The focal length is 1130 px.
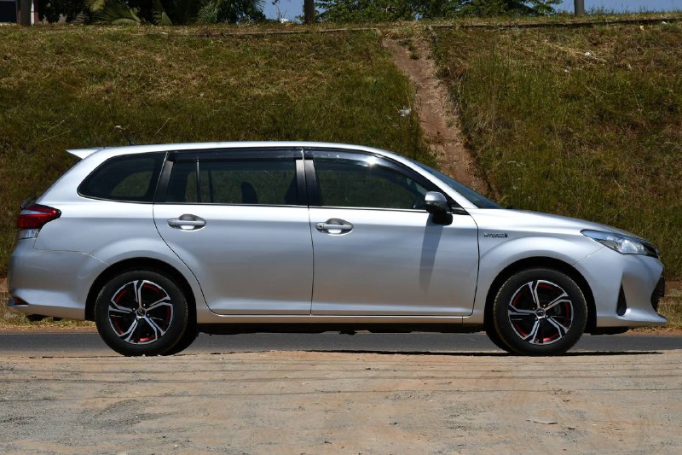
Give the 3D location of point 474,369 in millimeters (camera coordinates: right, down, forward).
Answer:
(838, 889, 7098)

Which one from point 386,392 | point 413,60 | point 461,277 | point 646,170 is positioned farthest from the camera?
point 413,60

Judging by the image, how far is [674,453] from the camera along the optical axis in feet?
16.2

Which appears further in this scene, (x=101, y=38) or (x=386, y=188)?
(x=101, y=38)

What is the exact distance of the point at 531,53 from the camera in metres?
23.7

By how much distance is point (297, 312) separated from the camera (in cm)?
834

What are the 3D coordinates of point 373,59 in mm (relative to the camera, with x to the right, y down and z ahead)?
(689, -3526, 23719)

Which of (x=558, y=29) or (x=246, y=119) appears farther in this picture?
(x=558, y=29)

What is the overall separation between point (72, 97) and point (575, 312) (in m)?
15.8

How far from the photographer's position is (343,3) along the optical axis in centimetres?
6234

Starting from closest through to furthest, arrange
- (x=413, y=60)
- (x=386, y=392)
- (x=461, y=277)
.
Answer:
(x=386, y=392) → (x=461, y=277) → (x=413, y=60)

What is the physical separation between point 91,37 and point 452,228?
749 inches

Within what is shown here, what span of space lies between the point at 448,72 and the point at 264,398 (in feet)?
57.0

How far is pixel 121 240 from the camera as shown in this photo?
8.32m

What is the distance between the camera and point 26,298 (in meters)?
8.49

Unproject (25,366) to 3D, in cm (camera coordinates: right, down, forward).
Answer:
(-203, 89, 725)

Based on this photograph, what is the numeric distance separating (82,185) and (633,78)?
16.2m

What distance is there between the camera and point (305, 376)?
22.1 feet

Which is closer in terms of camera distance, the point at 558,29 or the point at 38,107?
the point at 38,107

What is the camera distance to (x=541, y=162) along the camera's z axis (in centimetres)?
1933

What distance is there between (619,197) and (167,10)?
54.1 feet

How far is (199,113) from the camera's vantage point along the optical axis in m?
21.5

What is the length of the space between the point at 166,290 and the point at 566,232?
2971 millimetres
